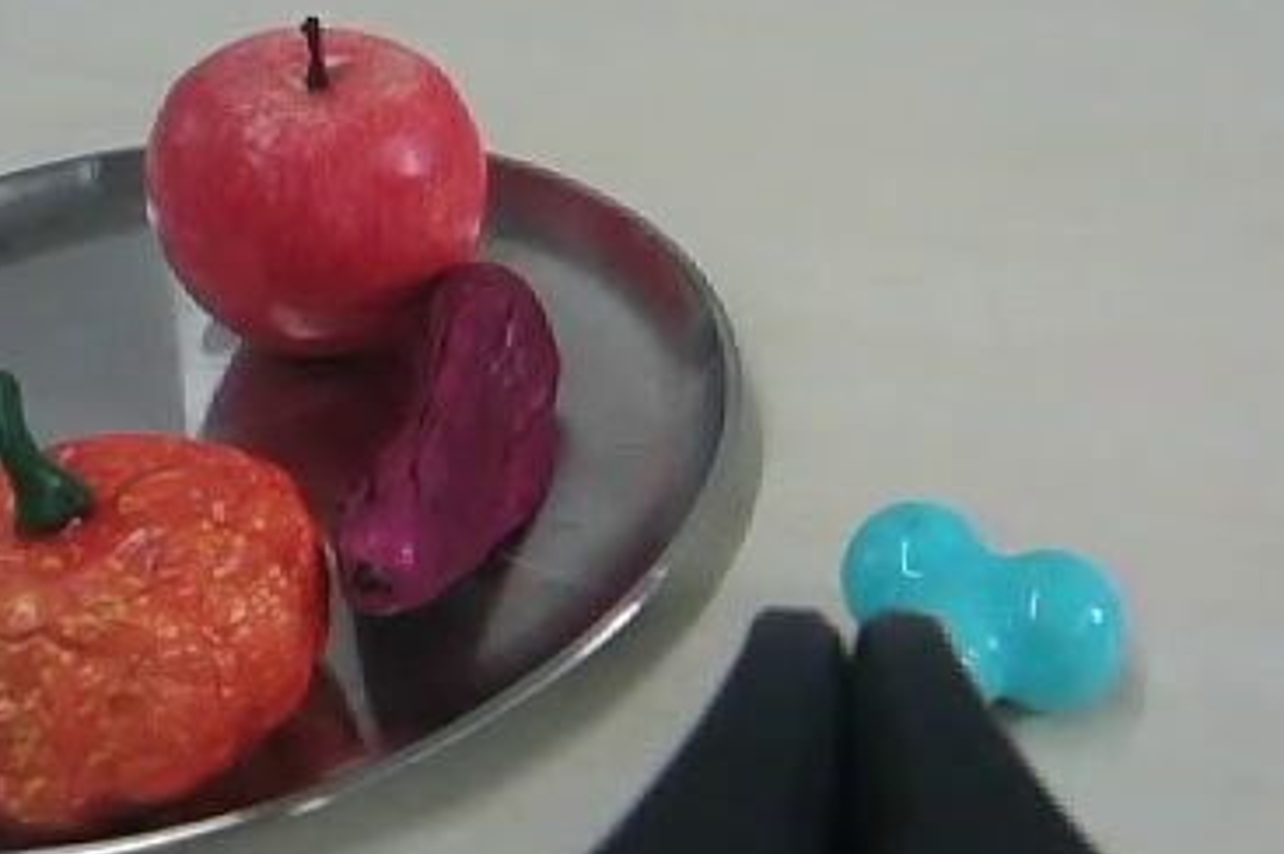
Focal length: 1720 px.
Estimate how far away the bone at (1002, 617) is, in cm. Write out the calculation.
Real span ≈ 6.0 cm
Edge pixels: (845, 559), (1124, 663)
Apparent span = sqrt((1124 - 845)^2 + (663 - 559)^2) = 298 px
Distance from the camera = focal length * real span / apparent span = 1720 * 6.0 / 298 = 34.6 cm
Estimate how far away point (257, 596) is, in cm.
31.5
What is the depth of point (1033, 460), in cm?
41.2
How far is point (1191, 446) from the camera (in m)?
0.416
